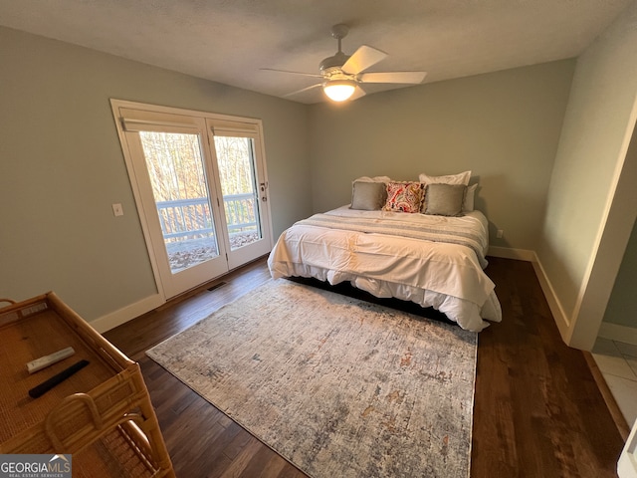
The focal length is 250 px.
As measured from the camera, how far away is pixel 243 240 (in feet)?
11.8

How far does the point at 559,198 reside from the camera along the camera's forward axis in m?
2.55

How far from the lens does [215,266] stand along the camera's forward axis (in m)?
3.14

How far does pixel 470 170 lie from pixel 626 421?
9.23ft

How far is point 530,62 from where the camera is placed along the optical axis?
2725mm

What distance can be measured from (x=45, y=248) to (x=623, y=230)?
3928mm

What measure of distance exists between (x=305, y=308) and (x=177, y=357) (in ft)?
3.57

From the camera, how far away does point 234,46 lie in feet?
6.70

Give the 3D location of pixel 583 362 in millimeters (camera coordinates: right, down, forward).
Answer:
(1769, 826, 1693)

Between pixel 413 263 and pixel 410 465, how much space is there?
1310 mm

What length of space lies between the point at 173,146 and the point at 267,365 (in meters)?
2.31

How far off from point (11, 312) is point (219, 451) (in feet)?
3.63

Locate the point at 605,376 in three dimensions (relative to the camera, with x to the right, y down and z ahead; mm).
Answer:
(1791, 860, 1584)

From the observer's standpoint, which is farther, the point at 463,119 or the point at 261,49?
the point at 463,119

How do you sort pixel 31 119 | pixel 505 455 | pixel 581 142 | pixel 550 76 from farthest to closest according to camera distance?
pixel 550 76 > pixel 581 142 > pixel 31 119 > pixel 505 455

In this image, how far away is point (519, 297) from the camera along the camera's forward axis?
249cm

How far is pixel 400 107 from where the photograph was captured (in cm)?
361

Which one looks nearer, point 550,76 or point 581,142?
point 581,142

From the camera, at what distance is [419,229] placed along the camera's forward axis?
248 cm

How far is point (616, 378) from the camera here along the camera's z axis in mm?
1567

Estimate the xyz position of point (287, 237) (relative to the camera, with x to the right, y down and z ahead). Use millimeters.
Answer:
(-347, -17, 2812)

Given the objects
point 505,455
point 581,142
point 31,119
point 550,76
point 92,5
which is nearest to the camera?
point 505,455

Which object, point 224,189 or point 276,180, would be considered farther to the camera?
point 276,180
